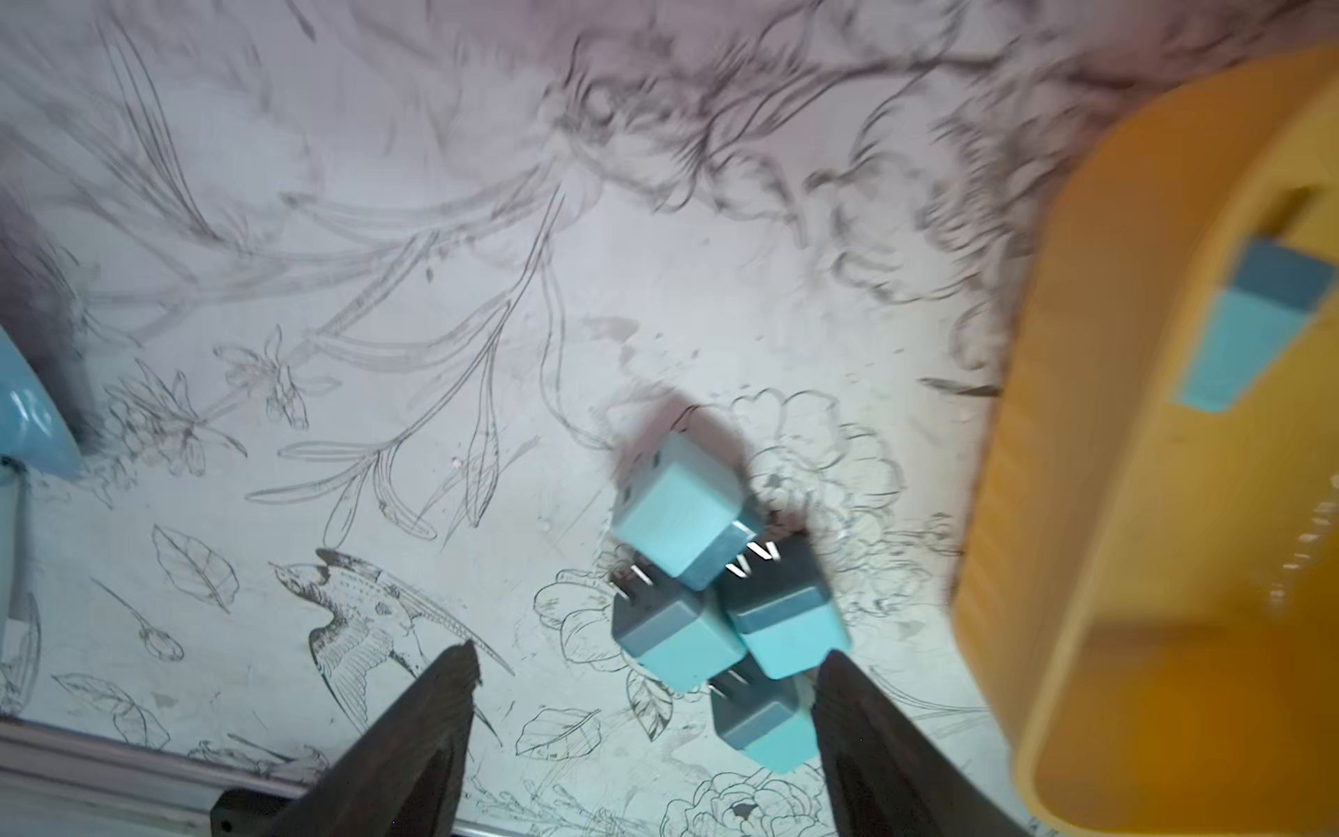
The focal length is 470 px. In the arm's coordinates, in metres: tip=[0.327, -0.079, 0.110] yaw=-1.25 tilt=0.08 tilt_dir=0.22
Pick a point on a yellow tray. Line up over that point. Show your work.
Yellow tray: at (1160, 681)
Going straight down, the gripper lands at: (649, 469)
Error right in the picture ≈ 0.233 m
Error up in the picture ≈ -0.106 m
Picture right, in the arm's axes = (cos(yaw), sin(yaw)) = (cos(-1.25), sin(-1.25)) = (0.315, -0.949)
Picture up, in the arm's axes = (-sin(yaw), cos(yaw)) = (0.949, 0.315)
Move = error right · picture right + error up · picture up = 0.233 · (0.315, -0.949) + (-0.106) · (0.949, 0.315) = (-0.027, -0.255) m
Target = tip + move = (0.327, -0.079) + (-0.027, -0.255) = (0.300, -0.334) m
Distance to move = √((-0.027)² + (-0.255)²) = 0.256 m
Lined up to begin with (within 0.02 m)? 0.256 ≥ 0.02, so no
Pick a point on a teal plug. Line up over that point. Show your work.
Teal plug: at (671, 629)
Going straight down, the gripper lands at: (649, 469)
Error right in the picture ≈ 0.008 m
Error up in the picture ≈ -0.067 m
Picture right, in the arm's axes = (cos(yaw), sin(yaw)) = (cos(-1.25), sin(-1.25)) = (0.315, -0.949)
Picture up, in the arm's axes = (-sin(yaw), cos(yaw)) = (0.949, 0.315)
Move = error right · picture right + error up · picture up = 0.008 · (0.315, -0.949) + (-0.067) · (0.949, 0.315) = (-0.061, -0.029) m
Target = tip + move = (0.327, -0.079) + (-0.061, -0.029) = (0.266, -0.108) m
Distance to move = √((-0.061)² + (-0.029)²) = 0.068 m
Lined up to begin with (within 0.02 m)? 0.068 ≥ 0.02, so no
